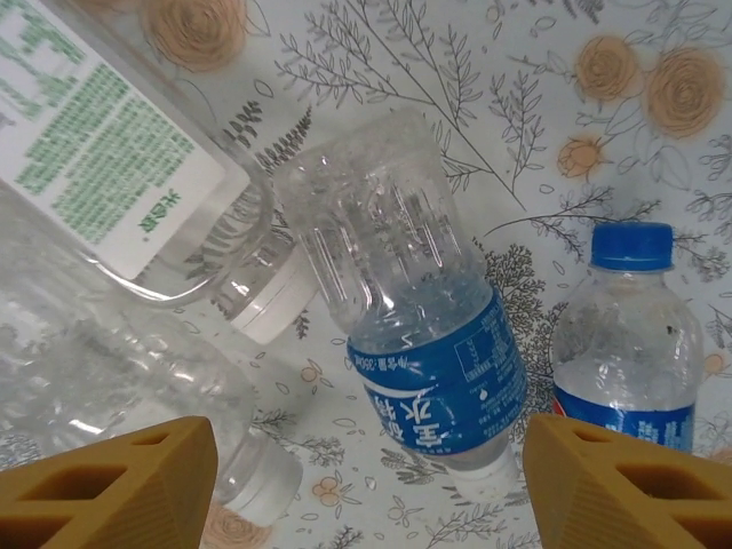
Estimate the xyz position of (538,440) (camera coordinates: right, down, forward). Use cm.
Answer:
(3.3, 3.3, 8.8)

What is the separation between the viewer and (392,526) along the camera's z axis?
0.796ft

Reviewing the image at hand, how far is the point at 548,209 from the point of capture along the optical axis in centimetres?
21.1

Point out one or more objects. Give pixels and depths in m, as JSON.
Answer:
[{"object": "blue-labelled bottle", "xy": [423, 344], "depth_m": 0.153}, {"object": "green-labelled bottle", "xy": [116, 150], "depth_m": 0.147}, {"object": "blue-capped bottle", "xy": [629, 356], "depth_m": 0.179}]

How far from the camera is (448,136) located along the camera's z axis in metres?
0.198

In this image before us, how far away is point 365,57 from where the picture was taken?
187mm

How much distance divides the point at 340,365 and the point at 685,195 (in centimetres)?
18.7

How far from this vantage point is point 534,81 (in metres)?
0.197

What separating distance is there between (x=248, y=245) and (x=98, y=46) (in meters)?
0.080

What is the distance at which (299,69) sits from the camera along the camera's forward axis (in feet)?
0.607

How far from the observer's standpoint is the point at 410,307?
0.522 ft

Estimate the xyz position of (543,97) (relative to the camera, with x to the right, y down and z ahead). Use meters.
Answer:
(0.078, -0.078, 0.199)

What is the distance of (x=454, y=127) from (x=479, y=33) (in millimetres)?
39

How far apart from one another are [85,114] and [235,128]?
0.188ft

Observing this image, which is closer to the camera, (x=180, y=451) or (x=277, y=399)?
(x=180, y=451)

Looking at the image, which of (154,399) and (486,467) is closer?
(486,467)

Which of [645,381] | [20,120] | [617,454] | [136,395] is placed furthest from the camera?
[136,395]

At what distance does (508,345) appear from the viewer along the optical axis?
166 mm
